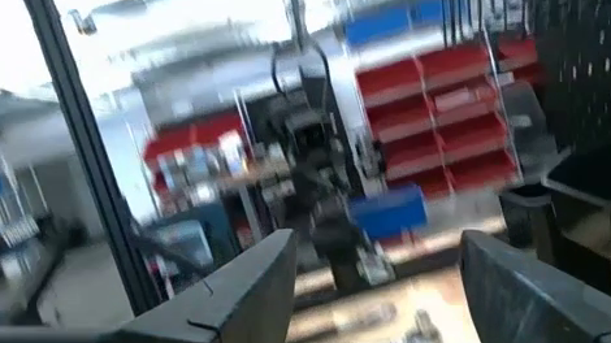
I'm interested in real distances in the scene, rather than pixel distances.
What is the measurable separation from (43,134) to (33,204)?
2.191ft

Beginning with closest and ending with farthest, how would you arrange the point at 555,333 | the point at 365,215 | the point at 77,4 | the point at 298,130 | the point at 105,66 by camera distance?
the point at 555,333, the point at 298,130, the point at 365,215, the point at 77,4, the point at 105,66

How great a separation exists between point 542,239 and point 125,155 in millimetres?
4075

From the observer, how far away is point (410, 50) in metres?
3.623

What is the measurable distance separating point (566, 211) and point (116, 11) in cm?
411.9

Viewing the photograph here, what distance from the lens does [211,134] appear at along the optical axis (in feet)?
12.717

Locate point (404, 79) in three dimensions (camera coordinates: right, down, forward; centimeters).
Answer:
(88.4, -81.1, 366.1)

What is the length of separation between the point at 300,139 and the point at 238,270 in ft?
1.659

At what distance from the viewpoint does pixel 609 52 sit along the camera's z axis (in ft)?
1.099

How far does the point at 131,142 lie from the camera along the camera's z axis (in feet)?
13.112

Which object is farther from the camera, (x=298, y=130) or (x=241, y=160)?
(x=241, y=160)

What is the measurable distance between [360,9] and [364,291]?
10.861 ft

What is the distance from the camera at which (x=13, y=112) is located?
158.38 inches

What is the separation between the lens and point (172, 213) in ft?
8.689

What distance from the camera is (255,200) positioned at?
2.789 meters

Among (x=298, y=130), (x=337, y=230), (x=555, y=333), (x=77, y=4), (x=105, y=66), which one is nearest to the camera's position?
(x=555, y=333)

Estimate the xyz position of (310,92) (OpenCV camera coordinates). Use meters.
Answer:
(0.008, -0.123, 0.658)

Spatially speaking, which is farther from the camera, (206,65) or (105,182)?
(206,65)

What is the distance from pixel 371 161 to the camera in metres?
0.589

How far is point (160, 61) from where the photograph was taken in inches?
152.76

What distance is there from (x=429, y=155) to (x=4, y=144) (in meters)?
3.900

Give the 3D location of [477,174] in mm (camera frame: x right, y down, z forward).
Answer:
(1555, 29, 3671)

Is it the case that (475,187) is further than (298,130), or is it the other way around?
(475,187)
